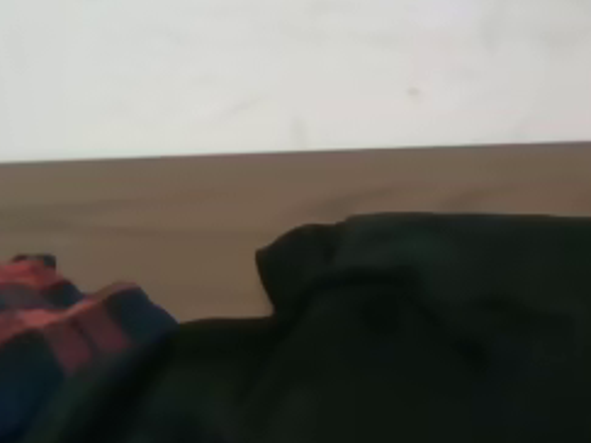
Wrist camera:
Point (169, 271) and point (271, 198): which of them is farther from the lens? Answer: Point (271, 198) is further away.
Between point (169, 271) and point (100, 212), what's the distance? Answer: Roughly 9.8 centimeters in a straight line.
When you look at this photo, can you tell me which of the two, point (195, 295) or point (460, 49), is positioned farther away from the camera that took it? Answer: Point (460, 49) is further away.
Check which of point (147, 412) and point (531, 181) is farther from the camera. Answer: The more distant is point (531, 181).
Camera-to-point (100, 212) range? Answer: Point (100, 212) sits about 55.2 centimeters away.
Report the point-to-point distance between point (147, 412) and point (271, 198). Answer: I get 28.6 centimeters.
